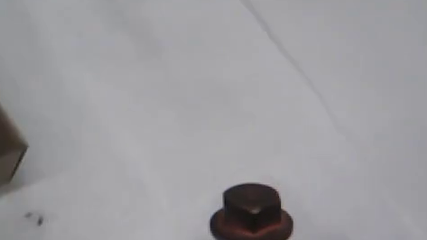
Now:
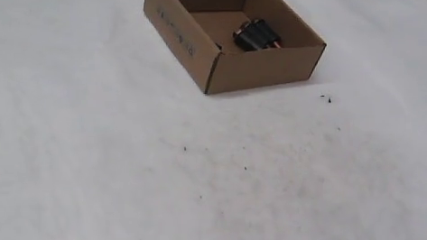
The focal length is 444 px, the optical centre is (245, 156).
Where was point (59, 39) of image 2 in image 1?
out of view
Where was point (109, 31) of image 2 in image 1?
out of view
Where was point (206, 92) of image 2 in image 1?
out of view
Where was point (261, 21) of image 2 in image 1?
out of view
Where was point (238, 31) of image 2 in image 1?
out of view
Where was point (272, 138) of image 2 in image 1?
out of view
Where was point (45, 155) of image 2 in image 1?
out of view
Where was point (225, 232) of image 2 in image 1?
out of view
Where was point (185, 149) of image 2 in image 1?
out of view
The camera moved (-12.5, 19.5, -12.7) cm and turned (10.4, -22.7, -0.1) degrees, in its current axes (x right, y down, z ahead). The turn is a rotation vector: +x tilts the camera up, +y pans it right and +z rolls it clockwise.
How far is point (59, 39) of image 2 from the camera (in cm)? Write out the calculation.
Match in image 1: out of view, so can't triangulate
Depth ≈ 43.6 cm
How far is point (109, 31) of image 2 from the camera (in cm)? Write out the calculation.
Match in image 1: out of view, so can't triangulate
Depth ≈ 47.2 cm
